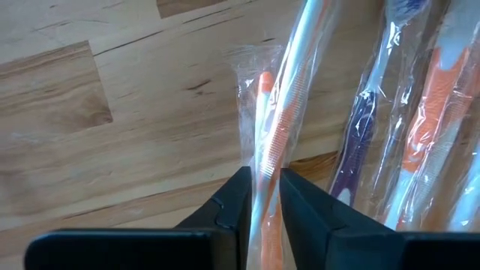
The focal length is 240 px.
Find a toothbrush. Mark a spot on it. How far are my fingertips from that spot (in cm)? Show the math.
Where the fingertips would meet: pixel (264, 179), depth ≈ 11.0 cm
Toothbrush: pixel (437, 118), depth ≈ 11.3 cm
Forward = object depth - fingertip depth = 11.3 - 11.0 = 0.3 cm
Right of the fingertips ≈ 8.2 cm
Down from the fingertips ≈ -2.8 cm
Distance = sqrt(forward^2 + right^2 + down^2) = sqrt(0.3^2 + 8.2^2 + (-2.8)^2) = 8.7 cm
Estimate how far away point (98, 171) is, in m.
0.131
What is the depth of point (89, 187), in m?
0.133
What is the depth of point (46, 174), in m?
0.132
